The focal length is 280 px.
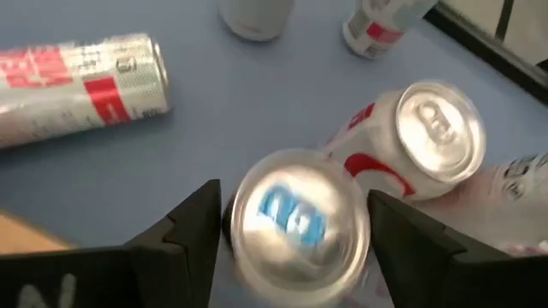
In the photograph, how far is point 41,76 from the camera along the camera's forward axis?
0.160 m

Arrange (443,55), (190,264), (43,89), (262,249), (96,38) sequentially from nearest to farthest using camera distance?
(190,264), (262,249), (43,89), (96,38), (443,55)

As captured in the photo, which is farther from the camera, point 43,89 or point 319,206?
point 43,89

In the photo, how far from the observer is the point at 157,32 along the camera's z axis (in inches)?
9.45

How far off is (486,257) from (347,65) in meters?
0.252

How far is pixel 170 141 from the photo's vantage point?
0.724 feet

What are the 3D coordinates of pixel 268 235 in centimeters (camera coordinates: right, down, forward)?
(-0.2, 2.6, 9.0)

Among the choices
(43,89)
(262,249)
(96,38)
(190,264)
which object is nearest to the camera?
(190,264)

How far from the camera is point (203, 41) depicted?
24.9 centimetres

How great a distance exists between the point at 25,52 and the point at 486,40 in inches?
17.50

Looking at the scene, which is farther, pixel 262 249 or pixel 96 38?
pixel 96 38

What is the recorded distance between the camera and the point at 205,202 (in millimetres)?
86

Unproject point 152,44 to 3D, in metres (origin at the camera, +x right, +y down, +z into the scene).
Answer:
(-0.083, -0.075, 0.186)

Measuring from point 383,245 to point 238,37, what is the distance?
230 mm

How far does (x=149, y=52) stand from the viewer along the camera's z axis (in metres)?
0.182

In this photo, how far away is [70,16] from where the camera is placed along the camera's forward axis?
0.739ft

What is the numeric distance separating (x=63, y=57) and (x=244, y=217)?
0.159 metres

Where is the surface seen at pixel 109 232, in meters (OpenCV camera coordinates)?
(-0.118, 0.054, 0.195)

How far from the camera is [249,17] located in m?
0.235

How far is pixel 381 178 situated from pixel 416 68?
212mm

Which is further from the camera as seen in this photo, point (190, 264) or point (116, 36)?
point (116, 36)

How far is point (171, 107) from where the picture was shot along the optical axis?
22.8cm

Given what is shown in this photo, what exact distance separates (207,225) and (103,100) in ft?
0.450
